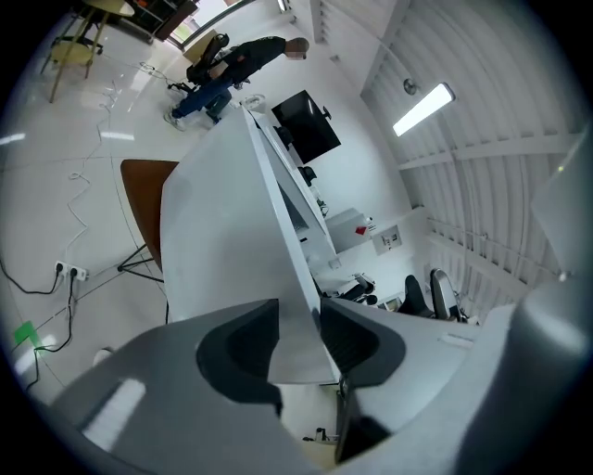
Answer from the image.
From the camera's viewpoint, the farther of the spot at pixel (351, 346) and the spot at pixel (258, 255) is the spot at pixel (258, 255).
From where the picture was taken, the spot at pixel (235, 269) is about 0.107 m away.
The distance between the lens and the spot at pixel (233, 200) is 0.114 m.
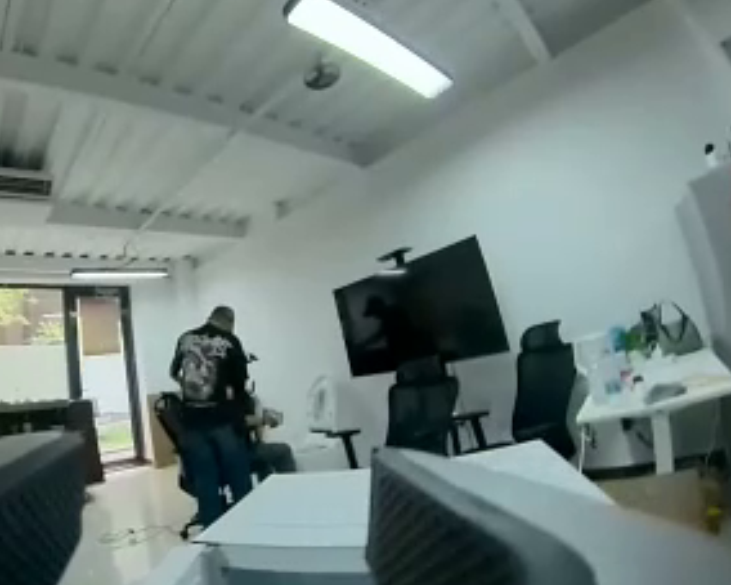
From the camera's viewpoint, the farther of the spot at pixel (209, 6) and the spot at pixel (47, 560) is the spot at pixel (209, 6).
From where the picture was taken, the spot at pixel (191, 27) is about 1.755 m away.
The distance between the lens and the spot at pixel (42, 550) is 0.055 m.
